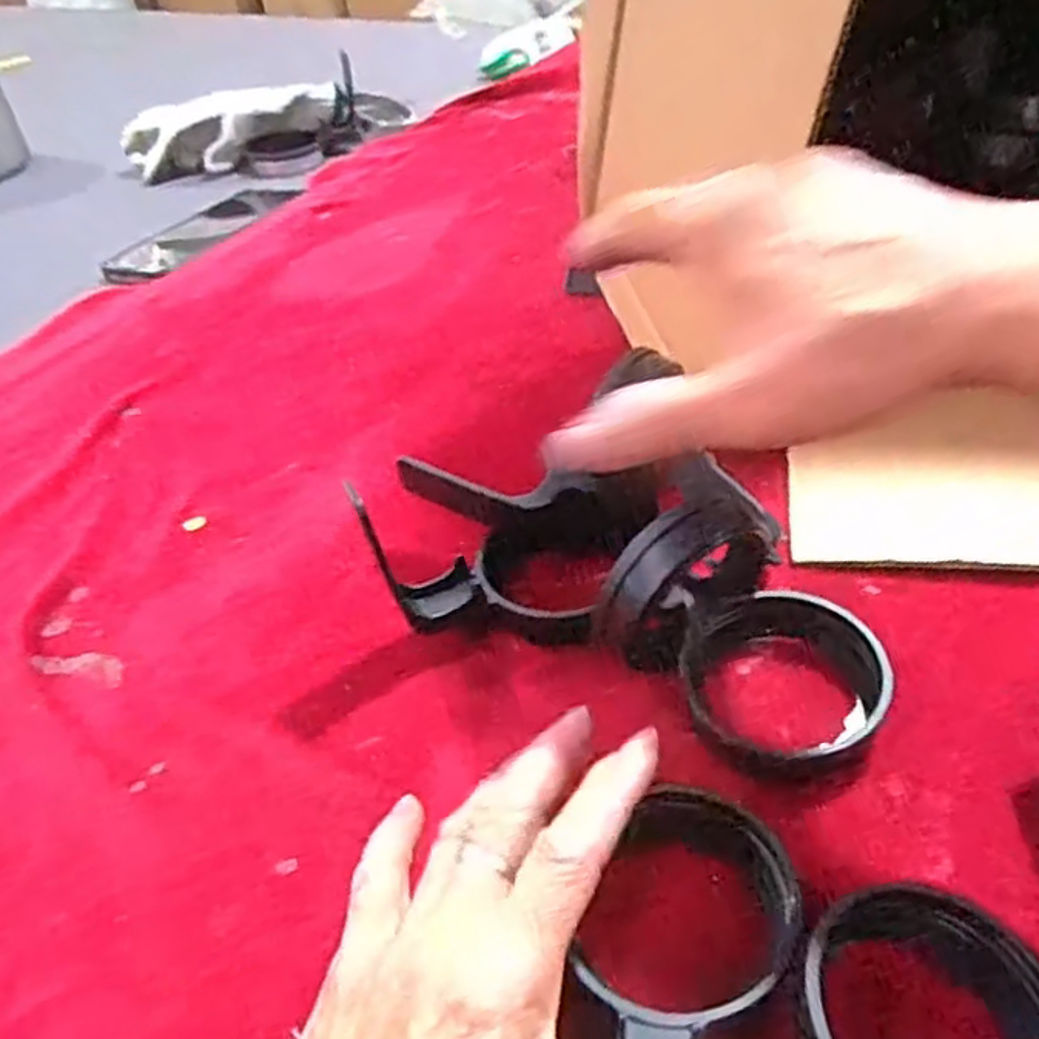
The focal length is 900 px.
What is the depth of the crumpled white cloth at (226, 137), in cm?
84.8
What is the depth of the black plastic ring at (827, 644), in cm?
32.9
